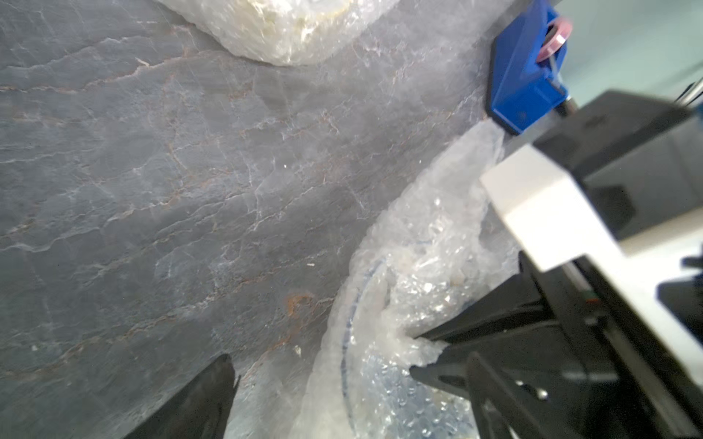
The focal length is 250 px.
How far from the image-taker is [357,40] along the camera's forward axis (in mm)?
246

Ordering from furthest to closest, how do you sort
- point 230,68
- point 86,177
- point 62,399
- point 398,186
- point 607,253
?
point 398,186, point 230,68, point 86,177, point 62,399, point 607,253

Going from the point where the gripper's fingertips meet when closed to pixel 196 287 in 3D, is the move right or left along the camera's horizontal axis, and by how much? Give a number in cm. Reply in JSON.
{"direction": "left", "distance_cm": 8.9}

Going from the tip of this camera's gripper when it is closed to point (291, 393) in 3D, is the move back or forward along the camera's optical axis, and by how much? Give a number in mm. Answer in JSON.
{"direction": "forward", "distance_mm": 57}

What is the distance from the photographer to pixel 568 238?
0.080 meters

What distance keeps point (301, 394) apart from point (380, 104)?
0.765 feet

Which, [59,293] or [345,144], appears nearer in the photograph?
[59,293]

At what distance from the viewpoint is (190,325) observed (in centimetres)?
13.8

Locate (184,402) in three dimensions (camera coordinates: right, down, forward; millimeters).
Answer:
(-46, 48, 69)

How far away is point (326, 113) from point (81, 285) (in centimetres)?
18.4

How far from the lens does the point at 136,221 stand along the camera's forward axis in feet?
0.452

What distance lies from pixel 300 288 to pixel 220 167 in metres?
0.093

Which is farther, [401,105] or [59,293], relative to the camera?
[401,105]

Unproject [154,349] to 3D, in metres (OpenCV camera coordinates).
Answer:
(-0.103, 0.064, 0.129)

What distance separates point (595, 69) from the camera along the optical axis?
0.342m

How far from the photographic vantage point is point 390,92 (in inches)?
9.81

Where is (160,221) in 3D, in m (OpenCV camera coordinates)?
(-0.109, 0.000, 0.143)

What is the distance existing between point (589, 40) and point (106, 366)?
23.65 inches

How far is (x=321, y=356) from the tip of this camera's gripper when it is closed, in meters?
0.068

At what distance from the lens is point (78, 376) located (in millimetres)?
115

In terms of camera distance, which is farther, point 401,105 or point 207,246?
point 401,105

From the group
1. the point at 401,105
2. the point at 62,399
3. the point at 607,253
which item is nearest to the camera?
the point at 607,253

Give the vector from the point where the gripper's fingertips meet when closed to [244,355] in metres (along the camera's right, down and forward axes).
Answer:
(-0.062, 0.024, 0.050)

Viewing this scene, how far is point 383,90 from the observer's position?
0.804 feet

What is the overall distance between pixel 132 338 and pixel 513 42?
47.3 centimetres

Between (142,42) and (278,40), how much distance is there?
96mm

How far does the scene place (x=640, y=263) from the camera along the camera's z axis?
68 millimetres
